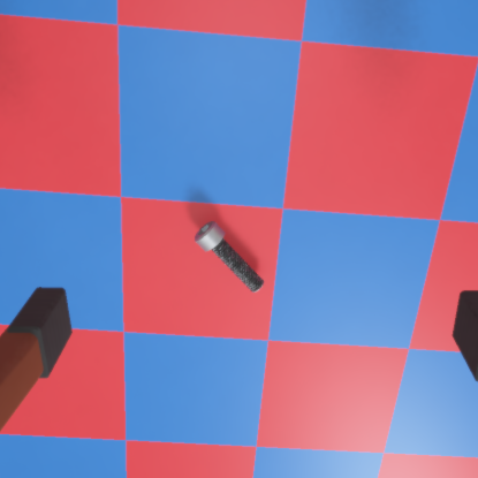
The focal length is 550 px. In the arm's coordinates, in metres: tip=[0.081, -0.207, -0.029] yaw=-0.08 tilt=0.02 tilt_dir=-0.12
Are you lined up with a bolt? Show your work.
Bolt: pixel (227, 255)
Where the gripper would land: (259, 241)
Gap right in the image ≈ -0.011 m
Gap up in the image ≈ -0.001 m
Image right, in the arm's axes = (cos(yaw), sin(yaw)) = (cos(-0.08), sin(-0.08)) = (0.997, -0.080)
Image up, in the arm's axes = (-sin(yaw), cos(yaw)) = (0.080, 0.997)
Move = gap right · image right + gap up · image up = -0.011 · (0.997, -0.080) + (-0.001) · (0.080, 0.997) = (-0.011, 0.000) m
Target = tip + move = (0.081, -0.207) + (-0.011, 0.000) = (0.070, -0.207) m
Distance to move = √((-0.011)² + 0.000²) = 0.011 m
Lined up (within 0.02 m)? 0.011 < 0.02, so yes
